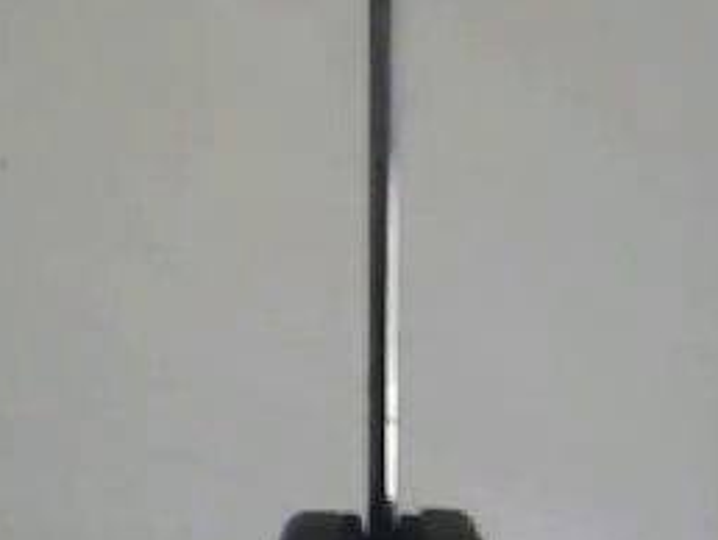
### what depth is the spot at pixel (332, 140) at
Report lengths in centimeters.
32.7 centimetres.

### What's the range from the camera to the spot at pixel (410, 455)? Report lengths in centimeters.
34.1 centimetres.

### Could you estimate how far the spot at pixel (630, 535) is from the camera? Report lengths in centimeters.
38.6 centimetres.

